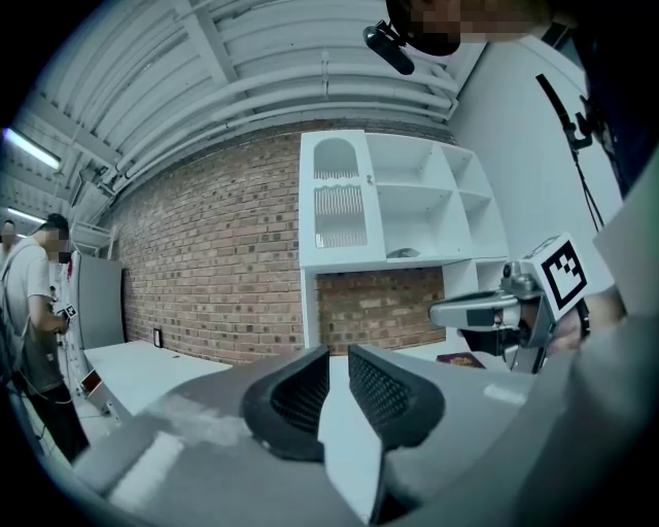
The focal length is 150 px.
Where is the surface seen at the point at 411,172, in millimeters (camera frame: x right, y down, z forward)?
(484, -591, 823)

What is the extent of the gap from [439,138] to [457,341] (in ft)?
5.123

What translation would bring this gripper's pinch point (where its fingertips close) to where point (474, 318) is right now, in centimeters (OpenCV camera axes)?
(14.4, 0.2, 2.0)

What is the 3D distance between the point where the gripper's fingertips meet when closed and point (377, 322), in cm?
76.1

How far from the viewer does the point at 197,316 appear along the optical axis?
80.8 cm

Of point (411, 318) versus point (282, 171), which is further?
point (282, 171)

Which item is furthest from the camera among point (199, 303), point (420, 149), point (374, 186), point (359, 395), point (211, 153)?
point (211, 153)

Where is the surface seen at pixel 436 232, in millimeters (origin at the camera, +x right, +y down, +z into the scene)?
(550, -189, 739)

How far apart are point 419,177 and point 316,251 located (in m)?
0.823

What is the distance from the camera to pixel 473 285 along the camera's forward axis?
524 mm

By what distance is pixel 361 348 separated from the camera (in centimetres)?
10.4

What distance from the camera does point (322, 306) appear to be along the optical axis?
80.8 cm

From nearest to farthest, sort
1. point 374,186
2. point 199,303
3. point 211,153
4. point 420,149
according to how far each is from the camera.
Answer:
point 374,186
point 420,149
point 199,303
point 211,153

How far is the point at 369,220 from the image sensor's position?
532 millimetres

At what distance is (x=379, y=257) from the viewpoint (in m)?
0.513

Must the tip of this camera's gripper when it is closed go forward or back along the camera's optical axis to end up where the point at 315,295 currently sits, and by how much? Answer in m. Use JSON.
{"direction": "forward", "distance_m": 0.675}

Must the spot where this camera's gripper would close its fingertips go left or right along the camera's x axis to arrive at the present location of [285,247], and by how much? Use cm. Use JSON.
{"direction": "left", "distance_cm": 27.6}

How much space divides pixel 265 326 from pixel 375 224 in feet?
2.513

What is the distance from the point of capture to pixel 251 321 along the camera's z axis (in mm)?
803

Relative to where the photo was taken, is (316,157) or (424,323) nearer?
(316,157)

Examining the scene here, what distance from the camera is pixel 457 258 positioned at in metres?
0.554

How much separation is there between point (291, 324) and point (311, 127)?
1.431 meters

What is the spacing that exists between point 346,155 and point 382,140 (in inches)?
10.07

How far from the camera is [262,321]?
31.60 inches

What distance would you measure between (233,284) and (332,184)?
77.5cm

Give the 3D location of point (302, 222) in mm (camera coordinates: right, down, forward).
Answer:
(-111, -157, 534)

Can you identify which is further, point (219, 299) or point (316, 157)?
point (219, 299)
